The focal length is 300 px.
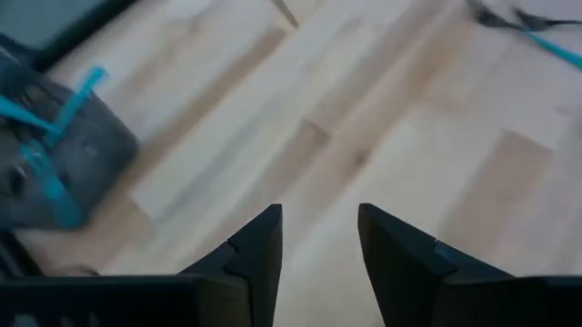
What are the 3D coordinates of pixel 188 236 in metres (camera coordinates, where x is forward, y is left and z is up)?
(0.290, 0.104, -0.069)

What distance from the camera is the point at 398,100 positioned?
33.1cm

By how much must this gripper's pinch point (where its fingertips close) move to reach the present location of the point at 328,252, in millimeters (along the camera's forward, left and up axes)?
(164, -22, -61)

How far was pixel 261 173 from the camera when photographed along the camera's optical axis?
310 millimetres

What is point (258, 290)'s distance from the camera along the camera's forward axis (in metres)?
0.066

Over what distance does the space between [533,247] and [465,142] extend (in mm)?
113

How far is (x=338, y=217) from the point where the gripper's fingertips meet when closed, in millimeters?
181

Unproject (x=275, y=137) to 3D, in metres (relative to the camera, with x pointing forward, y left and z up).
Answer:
(0.325, 0.021, 0.032)

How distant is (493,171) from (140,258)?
35.8 centimetres

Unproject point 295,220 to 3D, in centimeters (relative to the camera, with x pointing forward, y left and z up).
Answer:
(28.8, -0.1, -5.3)

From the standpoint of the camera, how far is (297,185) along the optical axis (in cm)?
30.1

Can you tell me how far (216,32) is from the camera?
395mm

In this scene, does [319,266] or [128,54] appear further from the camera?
[128,54]

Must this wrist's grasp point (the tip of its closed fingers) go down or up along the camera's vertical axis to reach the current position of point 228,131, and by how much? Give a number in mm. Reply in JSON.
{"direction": "up", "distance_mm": 59}

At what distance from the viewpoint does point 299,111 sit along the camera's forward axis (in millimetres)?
336

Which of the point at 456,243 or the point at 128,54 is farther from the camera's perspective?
the point at 128,54

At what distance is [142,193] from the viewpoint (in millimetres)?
311

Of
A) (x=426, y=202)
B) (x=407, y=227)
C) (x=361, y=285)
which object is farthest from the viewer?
(x=426, y=202)

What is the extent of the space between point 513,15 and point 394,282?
43.7 cm

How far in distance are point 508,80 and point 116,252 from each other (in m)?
0.458

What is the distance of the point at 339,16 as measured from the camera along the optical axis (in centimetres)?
38.7

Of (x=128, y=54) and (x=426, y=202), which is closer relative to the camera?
(x=426, y=202)

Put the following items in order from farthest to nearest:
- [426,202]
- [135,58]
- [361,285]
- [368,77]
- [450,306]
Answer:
[135,58], [368,77], [426,202], [361,285], [450,306]

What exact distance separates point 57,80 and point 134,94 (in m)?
0.116

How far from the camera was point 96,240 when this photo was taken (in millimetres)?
296

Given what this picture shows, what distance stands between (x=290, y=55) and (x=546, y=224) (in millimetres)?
321

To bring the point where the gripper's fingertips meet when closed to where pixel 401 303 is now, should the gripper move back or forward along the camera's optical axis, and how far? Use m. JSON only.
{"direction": "back", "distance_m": 0.036}
